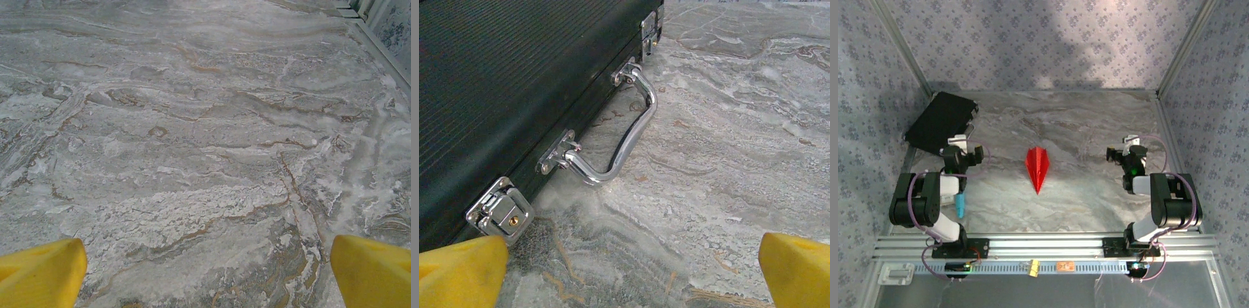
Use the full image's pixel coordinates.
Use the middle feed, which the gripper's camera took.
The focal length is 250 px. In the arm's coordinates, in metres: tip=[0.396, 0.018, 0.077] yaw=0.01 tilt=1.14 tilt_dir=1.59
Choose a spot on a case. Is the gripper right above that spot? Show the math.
Case: at (496, 84)
Spot straight below the gripper: (633, 287)
Error right in the picture ≈ -0.081 m
Error up in the picture ≈ 0.096 m
Picture right, in the arm's axes = (cos(yaw), sin(yaw)) = (cos(0.01), sin(0.01)) = (1.000, 0.010)
Picture up, in the arm's axes = (-sin(yaw), cos(yaw)) = (-0.010, 1.000)
Move = error right · picture right + error up · picture up = -0.081 · (1.000, 0.010) + 0.096 · (-0.010, 1.000) = (-0.082, 0.095) m
New position = tip + move = (0.396, 0.018) + (-0.082, 0.095) = (0.314, 0.113) m
Distance to move = √((-0.082)² + 0.095²) = 0.125 m
Lined up (within 0.02 m)? 0.125 ≥ 0.02, so no
